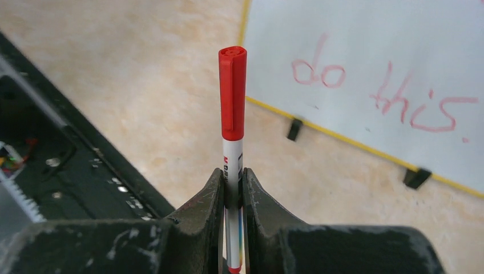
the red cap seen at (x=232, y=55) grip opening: 1.1 cm
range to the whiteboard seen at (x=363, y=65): 24.1 cm
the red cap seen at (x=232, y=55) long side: 4.3 cm
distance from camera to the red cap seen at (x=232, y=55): 10.1 cm
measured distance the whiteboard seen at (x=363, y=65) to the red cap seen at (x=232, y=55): 19.0 cm
